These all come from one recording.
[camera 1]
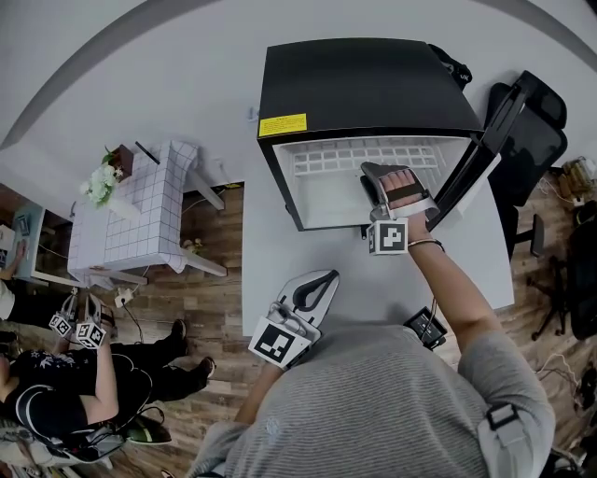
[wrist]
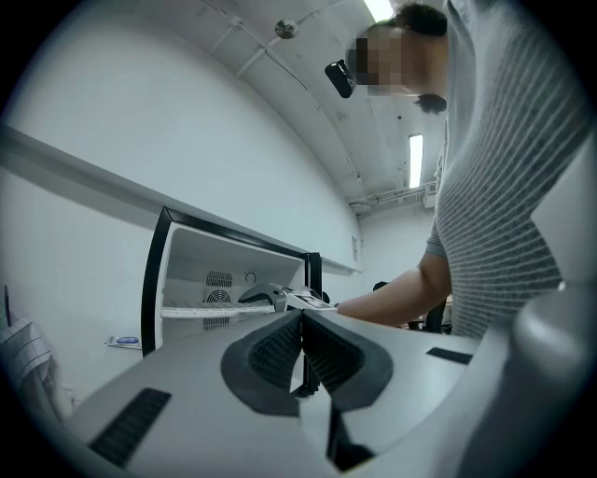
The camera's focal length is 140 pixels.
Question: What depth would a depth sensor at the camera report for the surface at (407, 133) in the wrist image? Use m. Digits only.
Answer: 1.73

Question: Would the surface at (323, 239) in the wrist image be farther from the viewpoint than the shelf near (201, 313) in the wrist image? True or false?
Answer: true

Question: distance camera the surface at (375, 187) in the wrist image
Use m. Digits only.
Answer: 3.02

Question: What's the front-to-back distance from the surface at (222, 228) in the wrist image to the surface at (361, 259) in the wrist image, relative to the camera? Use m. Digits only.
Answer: 3.38

